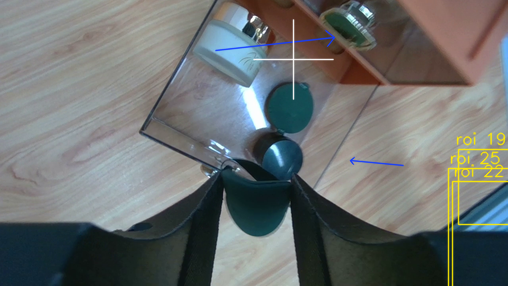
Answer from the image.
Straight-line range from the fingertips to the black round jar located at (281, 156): 4.3 inches.
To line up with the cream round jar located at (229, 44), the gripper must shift left.
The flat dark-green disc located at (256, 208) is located 0.7 inches from the end effector's fingertips.
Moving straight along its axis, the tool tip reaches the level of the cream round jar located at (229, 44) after 4.0 inches.
